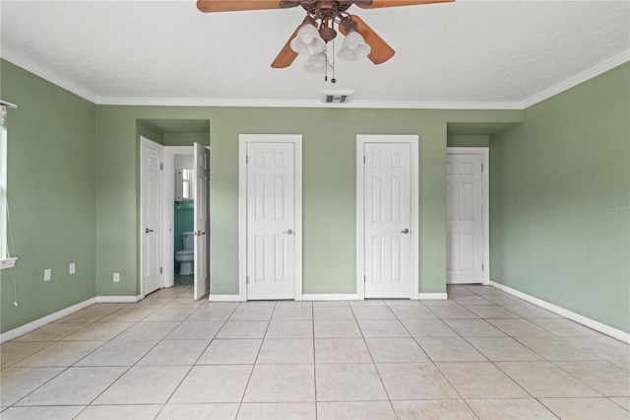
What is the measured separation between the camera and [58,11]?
81.4 inches

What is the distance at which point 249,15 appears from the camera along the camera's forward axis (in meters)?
2.10

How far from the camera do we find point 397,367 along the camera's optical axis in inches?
85.6

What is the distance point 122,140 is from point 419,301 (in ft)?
14.0

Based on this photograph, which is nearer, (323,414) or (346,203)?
(323,414)

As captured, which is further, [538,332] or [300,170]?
[300,170]

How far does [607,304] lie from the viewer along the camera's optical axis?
2.75 meters

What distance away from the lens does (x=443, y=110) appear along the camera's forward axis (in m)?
3.81

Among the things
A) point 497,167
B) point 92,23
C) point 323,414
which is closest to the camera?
point 323,414

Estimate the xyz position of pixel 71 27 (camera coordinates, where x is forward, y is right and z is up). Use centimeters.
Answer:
(224, -186, 139)

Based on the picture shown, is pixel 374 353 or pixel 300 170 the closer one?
pixel 374 353

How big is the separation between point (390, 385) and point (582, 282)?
8.24 feet

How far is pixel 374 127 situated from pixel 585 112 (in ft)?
6.99

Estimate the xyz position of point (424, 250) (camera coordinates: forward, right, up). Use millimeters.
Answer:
(3803, 1422, -529)

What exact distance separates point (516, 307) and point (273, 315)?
2890 mm

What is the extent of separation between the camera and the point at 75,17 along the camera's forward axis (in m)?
2.13

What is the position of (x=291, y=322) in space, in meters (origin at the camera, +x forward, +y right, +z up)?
(3.03, -0.24, -1.16)

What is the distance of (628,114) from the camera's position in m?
2.59

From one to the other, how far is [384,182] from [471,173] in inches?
68.0

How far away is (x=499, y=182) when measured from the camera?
14.3 feet

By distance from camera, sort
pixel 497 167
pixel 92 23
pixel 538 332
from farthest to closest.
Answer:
1. pixel 497 167
2. pixel 538 332
3. pixel 92 23

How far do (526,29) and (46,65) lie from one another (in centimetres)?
423

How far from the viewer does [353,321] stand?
3.05 meters
